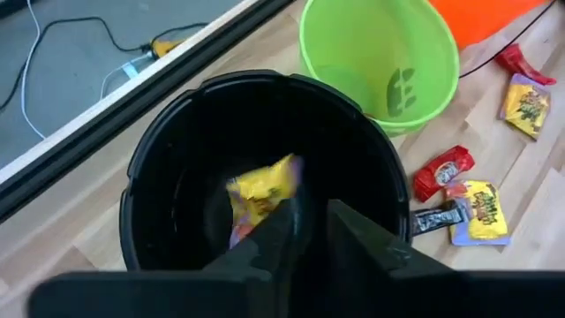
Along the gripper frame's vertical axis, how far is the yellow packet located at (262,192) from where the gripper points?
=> Down: 60 millimeters
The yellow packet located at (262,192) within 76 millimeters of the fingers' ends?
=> Nope
